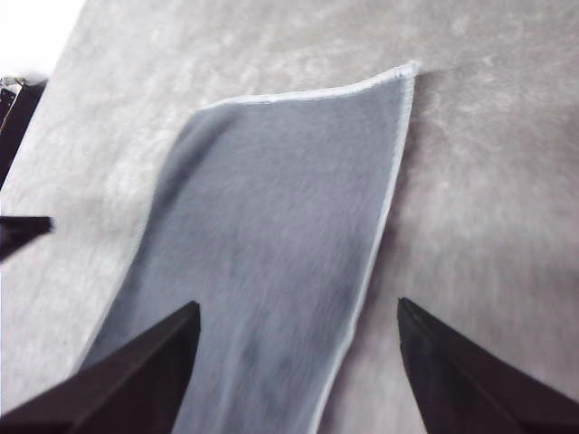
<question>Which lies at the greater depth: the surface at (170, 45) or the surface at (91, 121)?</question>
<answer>The surface at (91, 121).</answer>
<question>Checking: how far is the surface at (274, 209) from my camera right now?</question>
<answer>262 millimetres.</answer>
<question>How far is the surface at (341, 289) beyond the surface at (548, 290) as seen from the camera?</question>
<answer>58 millimetres.</answer>
